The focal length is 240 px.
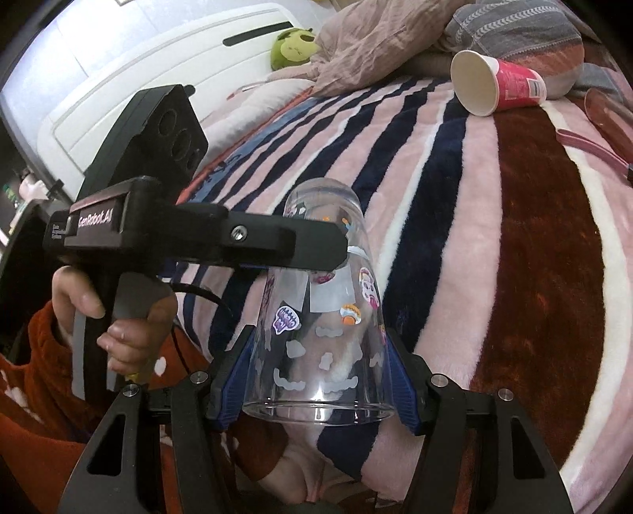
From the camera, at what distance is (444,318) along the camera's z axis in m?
0.105

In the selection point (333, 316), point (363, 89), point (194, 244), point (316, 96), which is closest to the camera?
point (194, 244)

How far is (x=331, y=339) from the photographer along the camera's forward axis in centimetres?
8.3

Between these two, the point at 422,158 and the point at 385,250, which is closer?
the point at 385,250

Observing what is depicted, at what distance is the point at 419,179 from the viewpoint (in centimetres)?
17.0

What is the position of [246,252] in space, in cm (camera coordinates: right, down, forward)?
(-2.3, -0.6, 7.9)

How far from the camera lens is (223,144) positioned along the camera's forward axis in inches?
16.83

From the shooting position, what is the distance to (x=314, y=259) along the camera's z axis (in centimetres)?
8.6

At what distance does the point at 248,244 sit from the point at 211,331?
15.6 cm

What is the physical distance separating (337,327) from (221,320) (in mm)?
140

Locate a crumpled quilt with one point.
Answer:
(376, 40)

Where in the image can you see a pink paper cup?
(495, 84)

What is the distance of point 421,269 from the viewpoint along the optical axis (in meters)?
0.127

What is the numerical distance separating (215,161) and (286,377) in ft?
1.575

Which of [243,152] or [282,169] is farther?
[243,152]

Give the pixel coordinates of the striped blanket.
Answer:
(534,237)

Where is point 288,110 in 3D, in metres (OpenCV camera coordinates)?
(-0.069, -0.408, 0.526)

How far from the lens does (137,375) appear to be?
0.360 ft

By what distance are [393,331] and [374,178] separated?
0.145 m

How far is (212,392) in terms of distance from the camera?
0.070m
